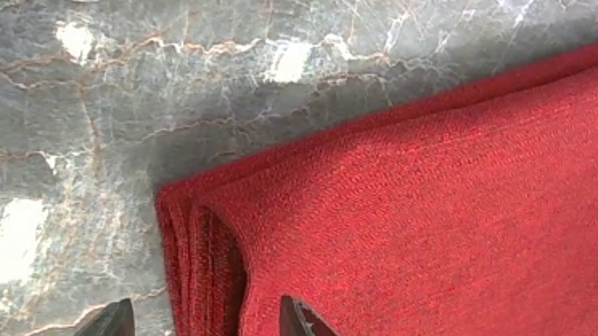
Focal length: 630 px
the cloth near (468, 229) left/right from fingers:
Right 102 mm.
gripper advance to level with the cloth:
77 mm.
